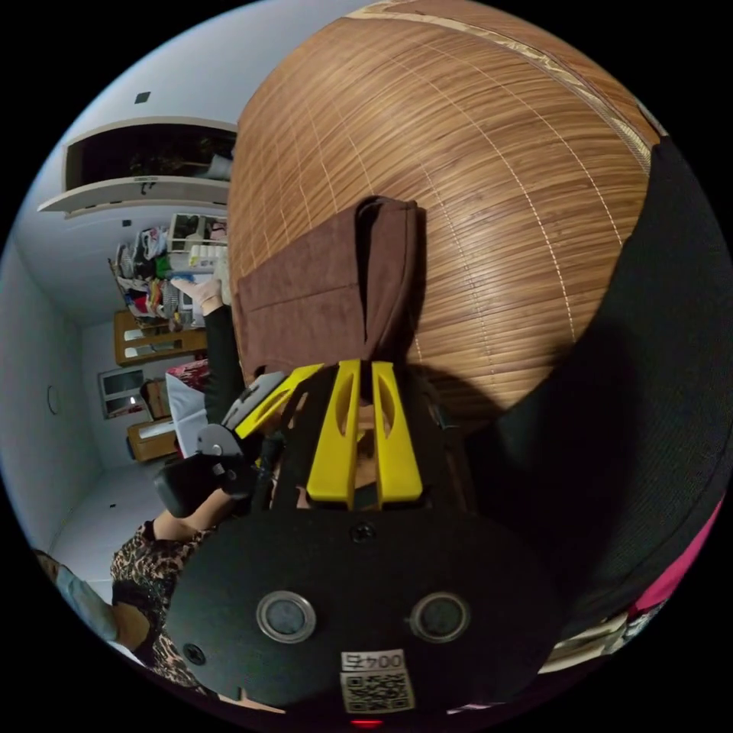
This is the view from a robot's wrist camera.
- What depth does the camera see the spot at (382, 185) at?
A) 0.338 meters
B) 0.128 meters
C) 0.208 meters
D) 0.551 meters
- C
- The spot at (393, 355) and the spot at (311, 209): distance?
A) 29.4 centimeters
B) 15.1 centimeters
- A
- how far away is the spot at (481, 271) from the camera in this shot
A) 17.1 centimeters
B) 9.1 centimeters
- A
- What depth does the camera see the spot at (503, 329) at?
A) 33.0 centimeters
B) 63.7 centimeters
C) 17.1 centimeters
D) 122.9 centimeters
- C
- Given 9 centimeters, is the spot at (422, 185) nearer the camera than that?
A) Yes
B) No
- B
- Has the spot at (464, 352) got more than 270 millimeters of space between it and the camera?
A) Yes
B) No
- B
